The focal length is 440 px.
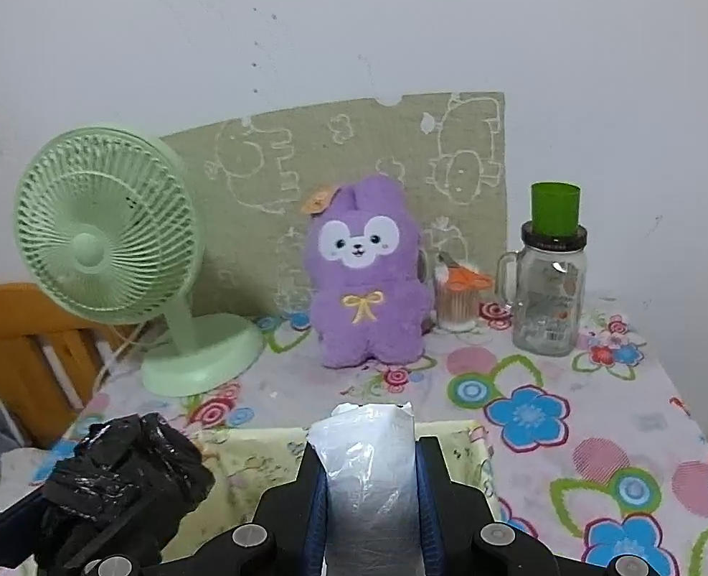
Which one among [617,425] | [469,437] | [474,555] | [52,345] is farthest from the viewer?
[52,345]

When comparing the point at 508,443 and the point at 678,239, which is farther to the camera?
the point at 678,239

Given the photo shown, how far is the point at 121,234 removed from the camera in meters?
0.36

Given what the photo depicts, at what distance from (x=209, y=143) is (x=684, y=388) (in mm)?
867

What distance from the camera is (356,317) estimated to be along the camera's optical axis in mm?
472

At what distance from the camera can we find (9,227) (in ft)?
2.02

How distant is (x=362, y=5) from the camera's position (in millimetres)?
452

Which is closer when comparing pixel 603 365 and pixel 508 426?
pixel 508 426

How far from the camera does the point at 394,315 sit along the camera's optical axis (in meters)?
0.47

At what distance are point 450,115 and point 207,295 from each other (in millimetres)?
425

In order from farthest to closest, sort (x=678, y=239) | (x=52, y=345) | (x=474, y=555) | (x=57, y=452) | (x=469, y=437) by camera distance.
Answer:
1. (x=52, y=345)
2. (x=678, y=239)
3. (x=57, y=452)
4. (x=469, y=437)
5. (x=474, y=555)

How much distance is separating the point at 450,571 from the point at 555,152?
54.5cm

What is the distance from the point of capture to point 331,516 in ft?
0.31

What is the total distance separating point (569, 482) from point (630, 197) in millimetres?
404

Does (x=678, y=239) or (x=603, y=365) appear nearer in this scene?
(x=603, y=365)

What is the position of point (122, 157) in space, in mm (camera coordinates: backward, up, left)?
(-345, 121, 206)

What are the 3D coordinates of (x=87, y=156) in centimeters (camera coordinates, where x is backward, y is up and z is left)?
(-33.8, 12.5, 24.2)

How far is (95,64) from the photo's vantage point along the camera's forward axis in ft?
1.63

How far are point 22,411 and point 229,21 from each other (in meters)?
0.92

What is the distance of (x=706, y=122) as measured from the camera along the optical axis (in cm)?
43.7

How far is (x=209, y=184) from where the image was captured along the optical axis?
57.0 cm

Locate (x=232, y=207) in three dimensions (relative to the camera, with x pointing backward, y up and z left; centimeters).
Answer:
(-58.2, 11.1, 16.6)

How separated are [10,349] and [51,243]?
0.56 metres
